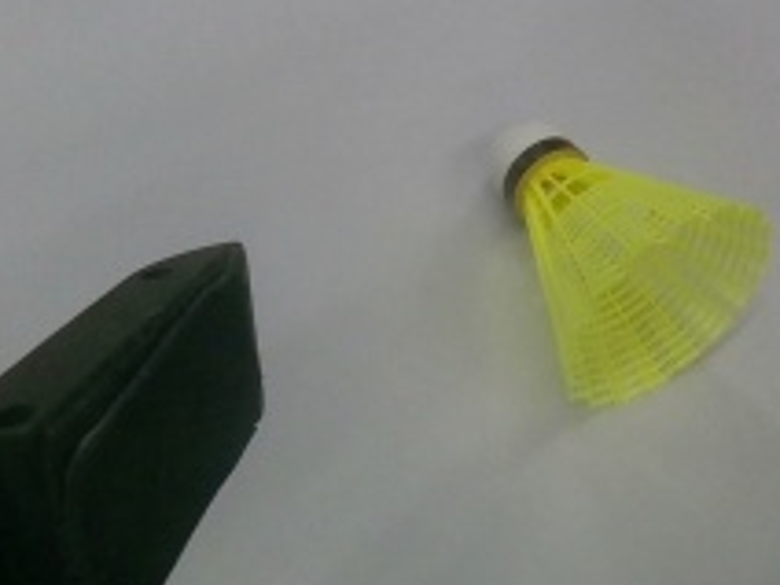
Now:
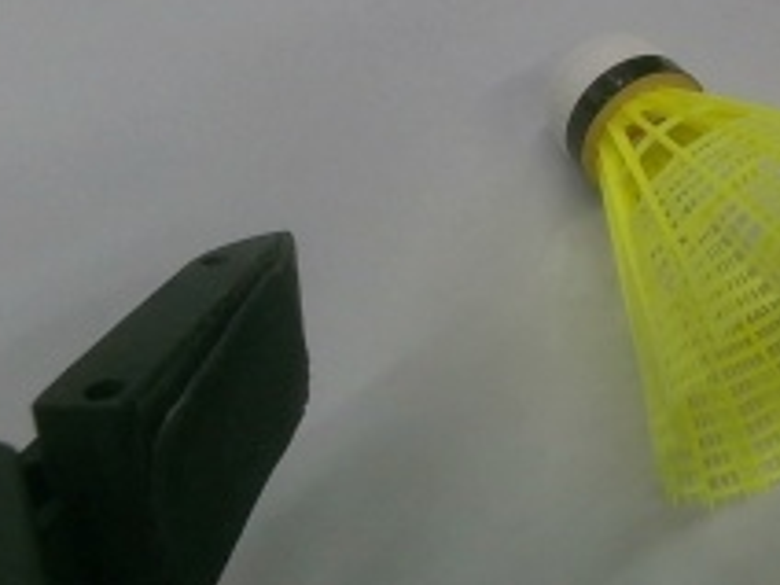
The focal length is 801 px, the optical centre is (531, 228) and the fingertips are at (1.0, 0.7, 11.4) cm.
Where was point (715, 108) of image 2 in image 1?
[595, 171]
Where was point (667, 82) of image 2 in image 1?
[566, 155]
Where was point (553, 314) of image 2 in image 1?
[494, 299]
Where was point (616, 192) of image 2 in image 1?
[536, 223]
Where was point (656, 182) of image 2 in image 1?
[561, 216]
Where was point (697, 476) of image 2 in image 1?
[585, 389]
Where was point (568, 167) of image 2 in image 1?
[503, 207]
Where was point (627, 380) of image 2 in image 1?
[545, 337]
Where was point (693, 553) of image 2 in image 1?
[582, 440]
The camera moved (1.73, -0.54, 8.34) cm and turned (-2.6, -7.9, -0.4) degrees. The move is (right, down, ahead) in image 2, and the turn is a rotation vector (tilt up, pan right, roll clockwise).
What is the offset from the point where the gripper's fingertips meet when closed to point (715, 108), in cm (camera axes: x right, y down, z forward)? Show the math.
In image 1: (595, 171)
Lens distortion: small
Corrected for the turn = (595, 171) rotated by (2.6, 7.9, 0.4) degrees = (709, 134)
Shift in y = 134 - 108 = 26 px
Pixels from centre = 134 - 228 = -94 px
Depth = (focal length × move down - pixels from centre × move ahead) / shift = (801 × (-0.54) - (-94) × 8.34) / 26 = (-432.54 - (-783.96)) / 26 = 351.42 / 26 = 13.5 cm
Right of the camera = (x - centre x) × depth / focal length = (715 - 531) × 13.5 / 801 = 3.1 cm
Down from the camera = (y - centre y) × depth / focal length = (108 - 228) × 13.5 / 801 = -2.0 cm
From the fingertips = (right, down, depth) - fingertips = (3.1, -2.0, 13.5) - (1.0, 0.7, 11.4) = (2.1, -2.7, 2.1) cm
Between the fingers? no
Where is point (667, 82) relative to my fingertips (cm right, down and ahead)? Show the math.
In image 1: (566, 155)
Lens distortion: small
Corrected for the turn = (566, 155) rotated by (2.6, 7.9, 0.4) degrees = (679, 117)
Shift in y = 117 - 82 = 35 px
Pixels from centre = 117 - 228 = -111 px
Depth = (focal length × move down - pixels from centre × move ahead) / shift = (801 × (-0.54) - (-111) × 8.34) / 35 = (-432.54 - (-925.74)) / 35 = 493.2 / 35 = 14.1 cm
Right of the camera = (x - centre x) × depth / focal length = (667 - 531) × 14.1 / 801 = 2.4 cm
Down from the camera = (y - centre y) × depth / focal length = (82 - 228) × 14.1 / 801 = -2.6 cm
From the fingertips = (right, down, depth) - fingertips = (2.4, -2.6, 14.1) - (1.0, 0.7, 11.4) = (1.4, -3.3, 2.7) cm
Between the fingers? no
